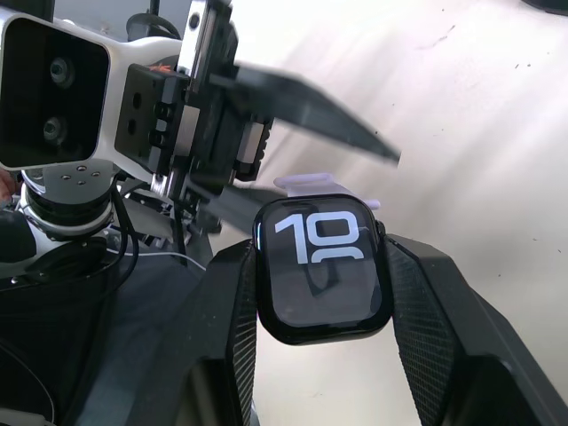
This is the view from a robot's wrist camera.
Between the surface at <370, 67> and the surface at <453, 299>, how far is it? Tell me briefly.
0.224 m or so.
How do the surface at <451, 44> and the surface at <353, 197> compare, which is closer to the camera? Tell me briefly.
Closer: the surface at <353, 197>
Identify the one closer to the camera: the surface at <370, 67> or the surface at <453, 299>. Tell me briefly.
The surface at <453, 299> is nearer the lens.
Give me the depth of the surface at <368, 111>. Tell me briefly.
0.235 m or so.
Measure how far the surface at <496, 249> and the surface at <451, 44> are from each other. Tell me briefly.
Straight line: 0.127 m.
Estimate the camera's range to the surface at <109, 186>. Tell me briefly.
It's 0.249 m away.
